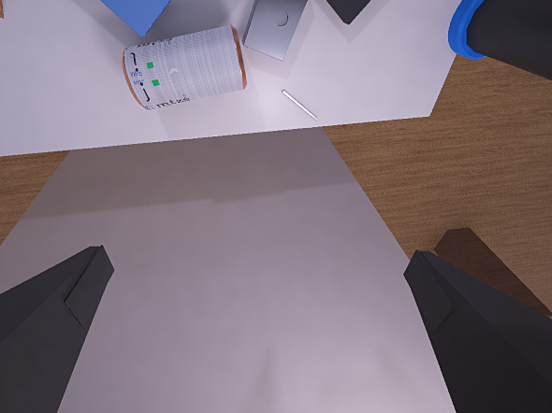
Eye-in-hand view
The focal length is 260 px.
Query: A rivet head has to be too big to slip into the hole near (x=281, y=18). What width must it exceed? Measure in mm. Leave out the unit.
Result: 15
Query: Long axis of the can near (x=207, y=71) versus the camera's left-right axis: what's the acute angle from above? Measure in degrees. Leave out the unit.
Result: 6
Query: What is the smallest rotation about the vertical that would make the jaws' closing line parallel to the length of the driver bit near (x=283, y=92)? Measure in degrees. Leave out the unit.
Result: 39
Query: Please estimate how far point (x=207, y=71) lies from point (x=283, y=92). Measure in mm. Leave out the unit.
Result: 125
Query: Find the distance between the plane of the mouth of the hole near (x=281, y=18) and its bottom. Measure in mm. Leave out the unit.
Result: 4
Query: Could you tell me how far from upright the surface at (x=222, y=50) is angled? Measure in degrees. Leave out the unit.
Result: 57
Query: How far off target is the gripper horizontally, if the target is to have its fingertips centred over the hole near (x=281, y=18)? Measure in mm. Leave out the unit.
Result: 71
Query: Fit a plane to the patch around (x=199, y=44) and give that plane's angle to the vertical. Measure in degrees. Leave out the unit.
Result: 37
